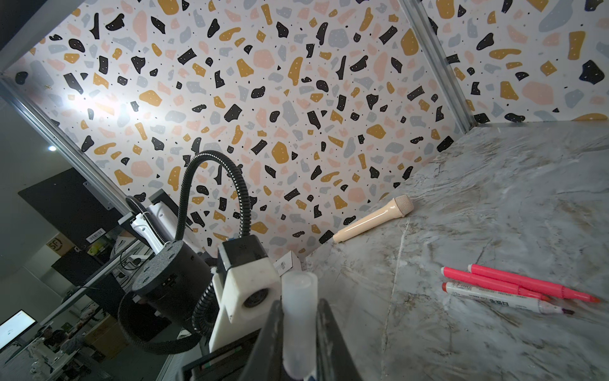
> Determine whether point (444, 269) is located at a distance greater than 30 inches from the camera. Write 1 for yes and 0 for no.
0
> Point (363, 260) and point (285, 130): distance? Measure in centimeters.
42.7 centimeters
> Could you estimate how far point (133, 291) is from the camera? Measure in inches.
7.8 inches
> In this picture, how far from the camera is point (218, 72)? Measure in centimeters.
63.9 centimeters
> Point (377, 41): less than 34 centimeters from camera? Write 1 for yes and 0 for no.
0
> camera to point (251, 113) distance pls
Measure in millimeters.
668 millimeters
